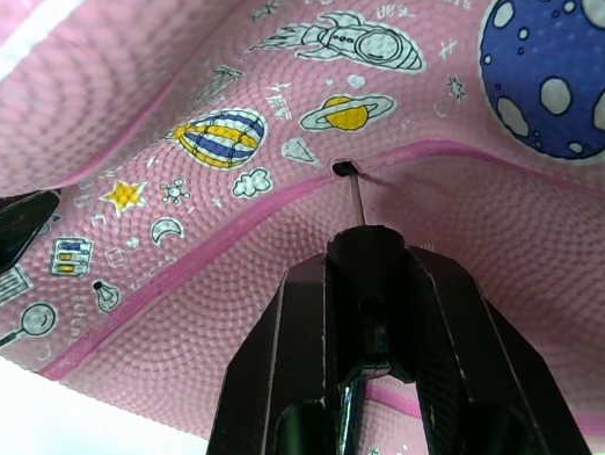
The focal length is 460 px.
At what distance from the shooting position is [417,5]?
0.072 meters

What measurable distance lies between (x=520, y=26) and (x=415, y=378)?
0.203 ft

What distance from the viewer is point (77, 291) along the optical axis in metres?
0.112

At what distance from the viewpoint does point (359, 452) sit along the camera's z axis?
0.382 ft

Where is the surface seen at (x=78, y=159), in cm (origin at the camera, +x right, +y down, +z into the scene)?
(-3.1, -0.9, 6.3)

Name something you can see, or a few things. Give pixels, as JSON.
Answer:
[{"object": "needle", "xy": [355, 199]}]

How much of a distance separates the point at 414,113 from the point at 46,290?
9.5 centimetres

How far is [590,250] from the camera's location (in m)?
0.083

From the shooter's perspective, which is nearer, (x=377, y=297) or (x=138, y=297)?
(x=377, y=297)

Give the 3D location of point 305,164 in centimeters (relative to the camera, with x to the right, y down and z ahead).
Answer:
(0.1, -1.6, 11.7)

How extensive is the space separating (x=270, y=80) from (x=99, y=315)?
71 millimetres

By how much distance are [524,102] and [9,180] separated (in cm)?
8.1

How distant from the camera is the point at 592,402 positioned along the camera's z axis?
0.256ft

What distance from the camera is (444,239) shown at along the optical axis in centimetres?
10.4

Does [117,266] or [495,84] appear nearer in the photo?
[495,84]

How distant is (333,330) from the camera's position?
0.231 ft

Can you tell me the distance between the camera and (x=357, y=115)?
0.345 ft
